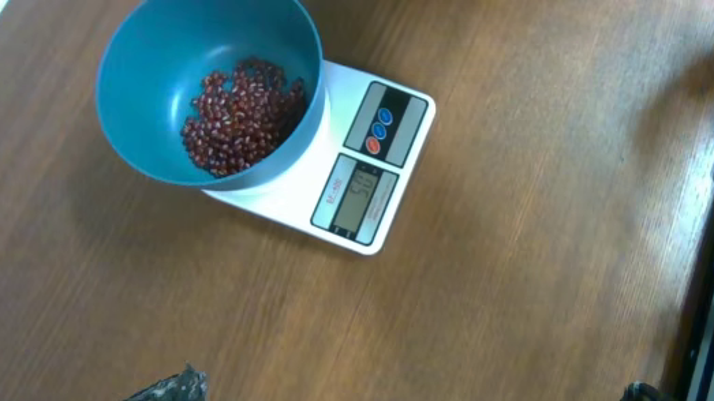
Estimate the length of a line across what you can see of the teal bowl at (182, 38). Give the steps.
Actual span ≈ 16.6 cm
Edges: (96, 95), (324, 95)
Span in the image = 324 - 96 = 228 px
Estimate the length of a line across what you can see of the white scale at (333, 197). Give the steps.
Actual span ≈ 15.3 cm
Edges: (291, 226), (353, 69)
Span in the image = √((353 - 291)² + (226 - 69)²) = 169 px
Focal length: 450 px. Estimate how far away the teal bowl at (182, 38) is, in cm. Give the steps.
Distance = focal length · actual span / span in the image = 450 · 16.6 / 228 = 32.8 cm
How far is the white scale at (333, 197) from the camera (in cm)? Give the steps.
Distance = focal length · actual span / span in the image = 450 · 15.3 / 169 = 40.7 cm
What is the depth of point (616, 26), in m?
0.415
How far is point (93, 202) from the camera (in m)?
0.414
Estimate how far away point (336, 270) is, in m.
0.382
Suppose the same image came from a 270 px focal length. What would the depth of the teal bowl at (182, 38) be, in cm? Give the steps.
Distance = focal length · actual span / span in the image = 270 · 16.6 / 228 = 19.7 cm
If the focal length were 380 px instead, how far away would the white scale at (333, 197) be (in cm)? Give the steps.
Distance = focal length · actual span / span in the image = 380 · 15.3 / 169 = 34.4 cm
